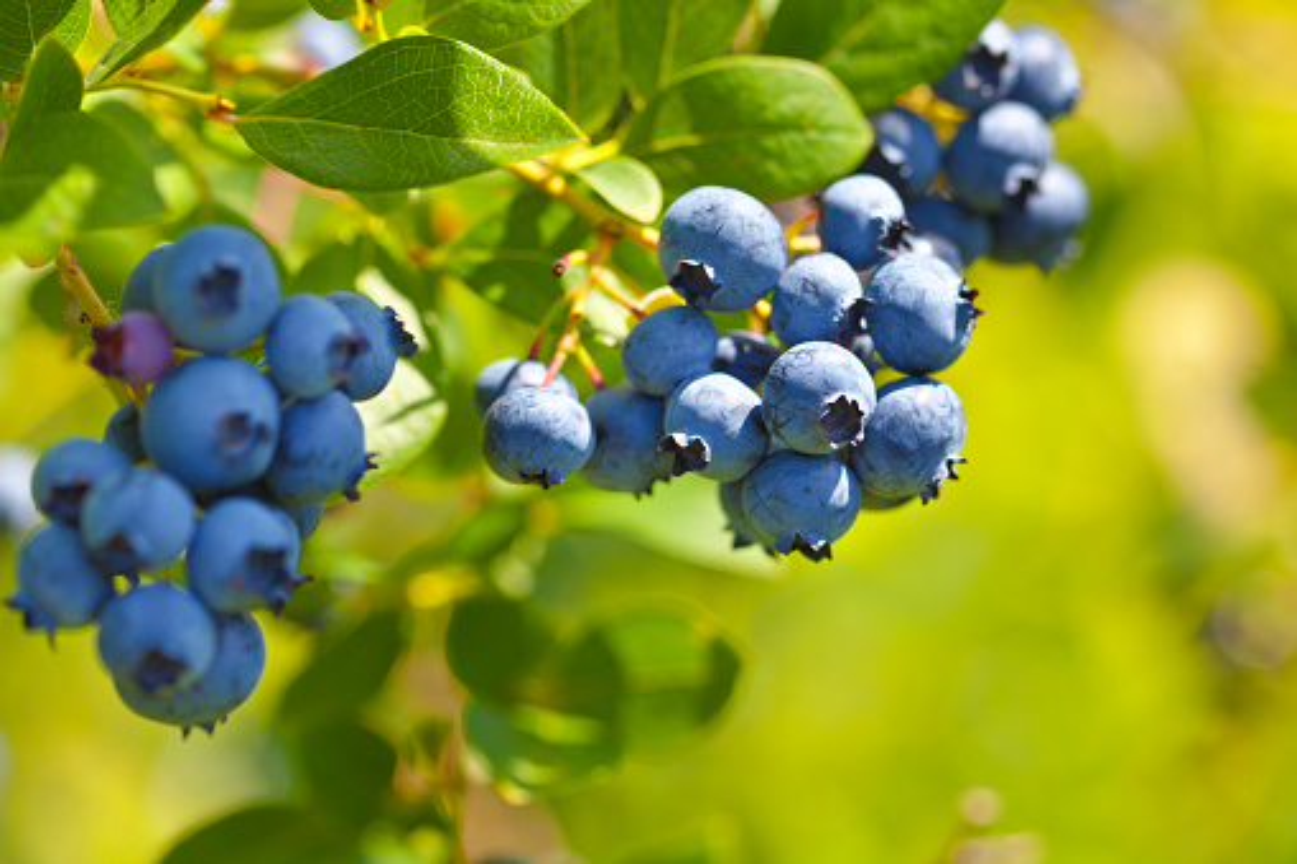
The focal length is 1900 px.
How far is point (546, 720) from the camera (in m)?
0.291
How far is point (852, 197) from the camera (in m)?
0.222
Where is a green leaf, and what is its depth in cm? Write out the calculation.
Position in the image: (406, 118)
Opposite edges: (240, 131), (556, 108)
Span in the image = sqrt((556 - 240)^2 + (131 - 108)^2) = 317 px
Actual span ≈ 3.4 cm
Distance = focal length * actual span / span in the image = 1900 * 3.4 / 317 = 20.4 cm
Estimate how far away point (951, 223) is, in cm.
25.5
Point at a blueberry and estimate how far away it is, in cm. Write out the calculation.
Position in the image: (210, 684)
Opposite edges: (143, 717), (263, 643)
Span in the image = sqrt((263 - 143)^2 + (717 - 643)^2) = 141 px
Actual span ≈ 1.4 cm
Distance = focal length * actual span / span in the image = 1900 * 1.4 / 141 = 18.9 cm
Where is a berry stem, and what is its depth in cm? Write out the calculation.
Position in the image: (584, 205)
Opposite edges: (513, 164), (656, 248)
Span in the image = sqrt((656 - 513)^2 + (248 - 164)^2) = 166 px
Actual span ≈ 2.1 cm
Distance = focal length * actual span / span in the image = 1900 * 2.1 / 166 = 24.0 cm
